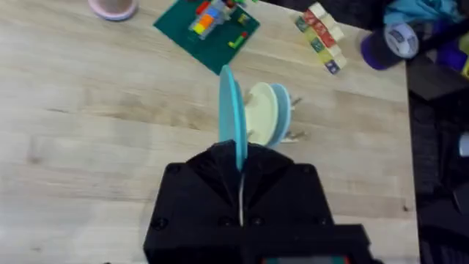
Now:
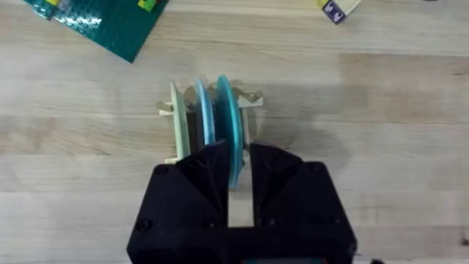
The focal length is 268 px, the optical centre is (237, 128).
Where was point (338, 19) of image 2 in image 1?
[334, 71]
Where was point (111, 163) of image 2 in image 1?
[200, 135]
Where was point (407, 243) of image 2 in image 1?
[373, 207]
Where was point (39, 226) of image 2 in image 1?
[146, 172]
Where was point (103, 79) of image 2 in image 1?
[200, 82]
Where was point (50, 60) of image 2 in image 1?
[168, 66]
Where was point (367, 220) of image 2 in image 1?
[351, 190]
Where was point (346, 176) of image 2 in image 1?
[338, 161]
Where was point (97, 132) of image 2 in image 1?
[192, 114]
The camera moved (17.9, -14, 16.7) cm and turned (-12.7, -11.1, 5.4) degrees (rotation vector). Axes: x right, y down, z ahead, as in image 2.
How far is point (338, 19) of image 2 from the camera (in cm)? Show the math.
Match in image 1: (334, 71)
Lens distortion: small
Corrected for the turn = (334, 71) rotated by (12.7, 11.1, -5.4) degrees = (400, -19)
Shift in x = 400 - 338 = 62 px
Pixels from centre = 400 - 237 = 163 px
Depth = (focal length × move right - pixels from centre × move ahead) / shift = (268 × 17.9 - 163 × 16.7) / 62 = (4797.2 - 2722.1) / 62 = 2075.1 / 62 = 33.5 cm
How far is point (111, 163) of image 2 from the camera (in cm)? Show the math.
Match in image 1: (200, 135)
Lens distortion: small
Corrected for the turn = (200, 135) rotated by (12.7, 11.1, -5.4) degrees = (250, 76)
Shift in x = 250 - 111 = 139 px
Pixels from centre = 250 - 237 = 13 px
Depth = (focal length × move right - pixels from centre × move ahead) / shift = (268 × 17.9 - 13 × 16.7) / 139 = (4797.2 - 217.1) / 139 = 4580.1 / 139 = 33.0 cm
